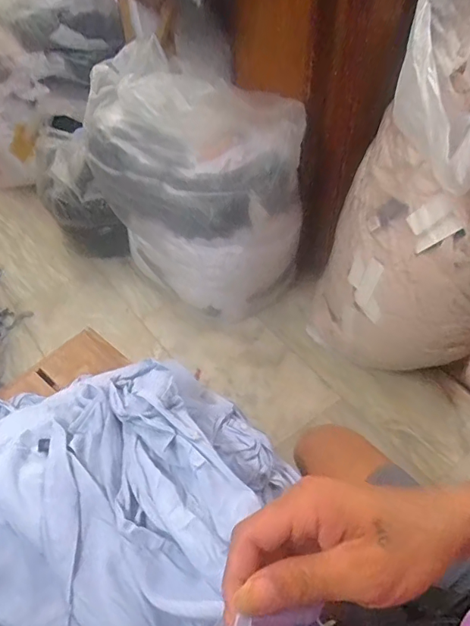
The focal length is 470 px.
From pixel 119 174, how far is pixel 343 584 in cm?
116.1

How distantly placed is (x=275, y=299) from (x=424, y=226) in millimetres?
594

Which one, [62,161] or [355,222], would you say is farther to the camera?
[62,161]

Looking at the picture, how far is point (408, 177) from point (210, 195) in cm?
46.8

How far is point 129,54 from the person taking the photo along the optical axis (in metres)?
1.218

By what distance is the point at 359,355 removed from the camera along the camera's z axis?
127.3 centimetres

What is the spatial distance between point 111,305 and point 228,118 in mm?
687

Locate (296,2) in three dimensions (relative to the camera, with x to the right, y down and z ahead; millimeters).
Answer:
(127, -646, 975)

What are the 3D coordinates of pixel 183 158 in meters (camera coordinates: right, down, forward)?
(-0.127, -0.386, 1.167)

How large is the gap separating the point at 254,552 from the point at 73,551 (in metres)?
0.313

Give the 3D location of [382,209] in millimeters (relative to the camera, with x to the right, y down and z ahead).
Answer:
(354, -248, 1126)

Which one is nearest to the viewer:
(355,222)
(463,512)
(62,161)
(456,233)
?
(463,512)

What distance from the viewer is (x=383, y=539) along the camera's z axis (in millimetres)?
254

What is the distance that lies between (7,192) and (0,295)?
1.823ft

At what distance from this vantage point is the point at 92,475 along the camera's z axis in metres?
0.531

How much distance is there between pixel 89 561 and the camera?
48.2 cm

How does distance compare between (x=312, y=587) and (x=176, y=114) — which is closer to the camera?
(x=312, y=587)

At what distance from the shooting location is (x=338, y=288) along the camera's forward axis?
134.3cm

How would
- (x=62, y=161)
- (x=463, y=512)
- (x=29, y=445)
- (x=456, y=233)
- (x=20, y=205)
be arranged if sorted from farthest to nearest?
(x=20, y=205)
(x=62, y=161)
(x=456, y=233)
(x=29, y=445)
(x=463, y=512)

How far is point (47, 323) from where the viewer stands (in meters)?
1.483

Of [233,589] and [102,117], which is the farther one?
[102,117]

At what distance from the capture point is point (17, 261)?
65.64 inches

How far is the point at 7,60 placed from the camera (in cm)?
152.0
